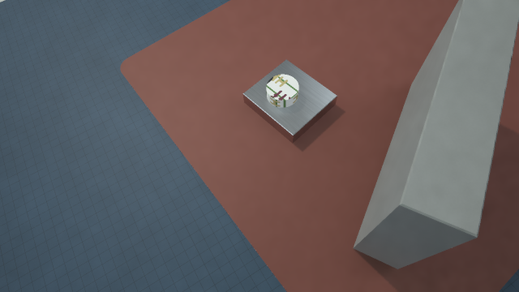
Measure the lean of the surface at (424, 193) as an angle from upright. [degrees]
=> 90 degrees
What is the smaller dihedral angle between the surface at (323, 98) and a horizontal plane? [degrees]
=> 0 degrees
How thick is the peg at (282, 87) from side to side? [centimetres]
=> 3.0 centimetres
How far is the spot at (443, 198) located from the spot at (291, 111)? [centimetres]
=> 16.3 centimetres
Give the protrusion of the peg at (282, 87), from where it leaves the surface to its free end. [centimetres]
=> 1.1 centimetres
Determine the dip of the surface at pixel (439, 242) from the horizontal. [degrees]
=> 90 degrees
